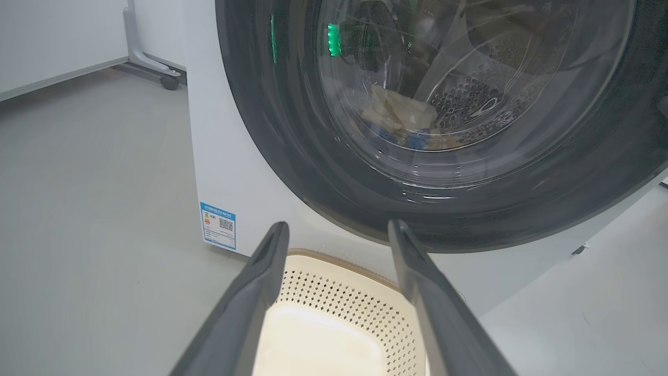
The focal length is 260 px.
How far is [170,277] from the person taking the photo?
424mm

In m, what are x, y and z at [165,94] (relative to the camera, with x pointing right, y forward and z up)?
(-0.584, 0.860, 0.310)

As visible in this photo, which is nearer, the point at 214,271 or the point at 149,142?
the point at 214,271

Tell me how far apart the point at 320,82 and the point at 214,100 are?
0.127 meters

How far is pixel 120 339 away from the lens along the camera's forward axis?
13.44 inches

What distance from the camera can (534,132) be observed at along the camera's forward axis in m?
0.273

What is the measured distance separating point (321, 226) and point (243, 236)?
146 mm

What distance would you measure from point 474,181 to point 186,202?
0.549 meters

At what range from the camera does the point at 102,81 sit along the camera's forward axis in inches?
32.04

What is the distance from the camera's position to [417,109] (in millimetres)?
291

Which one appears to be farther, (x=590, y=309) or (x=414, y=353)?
(x=590, y=309)

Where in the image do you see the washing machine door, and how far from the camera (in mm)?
(469, 198), 300 mm

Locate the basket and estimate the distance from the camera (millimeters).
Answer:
(334,324), 443 millimeters

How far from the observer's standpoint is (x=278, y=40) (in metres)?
0.231

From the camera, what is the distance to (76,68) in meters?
0.699

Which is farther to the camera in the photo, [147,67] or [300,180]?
[147,67]

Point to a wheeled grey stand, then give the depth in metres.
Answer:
[170,83], 0.843 metres

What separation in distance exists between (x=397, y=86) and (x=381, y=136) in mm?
60

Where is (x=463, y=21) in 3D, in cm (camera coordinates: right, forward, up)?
(12.0, 23.0, 15.1)

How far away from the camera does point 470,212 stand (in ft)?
0.985
